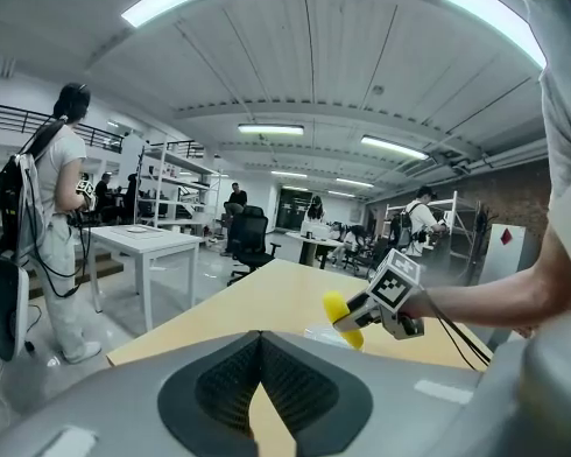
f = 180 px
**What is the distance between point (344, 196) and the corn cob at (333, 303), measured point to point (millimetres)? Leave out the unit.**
5260

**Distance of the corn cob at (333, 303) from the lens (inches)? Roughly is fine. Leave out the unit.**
14

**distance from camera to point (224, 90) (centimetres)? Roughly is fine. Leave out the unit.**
225

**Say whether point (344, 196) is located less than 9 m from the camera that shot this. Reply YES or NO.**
YES

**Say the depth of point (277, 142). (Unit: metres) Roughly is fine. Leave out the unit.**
4.20

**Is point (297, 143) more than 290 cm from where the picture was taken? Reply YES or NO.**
YES

